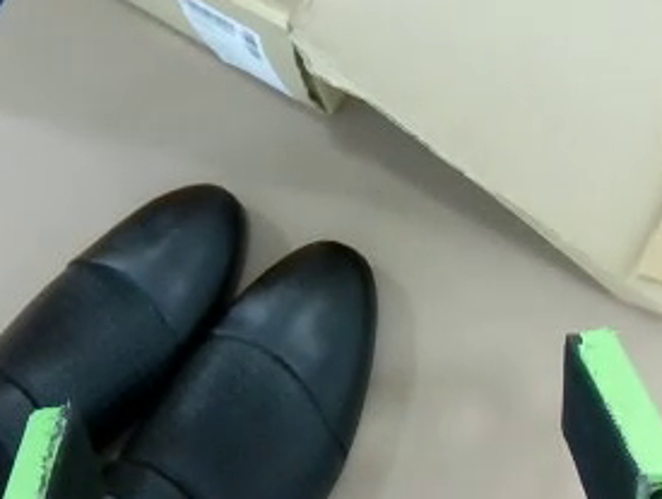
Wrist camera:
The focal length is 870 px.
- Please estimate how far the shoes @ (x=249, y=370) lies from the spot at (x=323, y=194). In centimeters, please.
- Approx. 10.7 centimeters
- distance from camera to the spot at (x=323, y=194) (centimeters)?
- Approx. 45.7 centimeters
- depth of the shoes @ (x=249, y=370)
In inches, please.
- Approx. 15.8 inches
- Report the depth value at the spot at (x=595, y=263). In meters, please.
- Approx. 0.404 meters
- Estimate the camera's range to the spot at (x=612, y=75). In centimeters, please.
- Approx. 40.2 centimeters
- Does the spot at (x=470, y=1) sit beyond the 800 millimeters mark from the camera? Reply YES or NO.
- NO
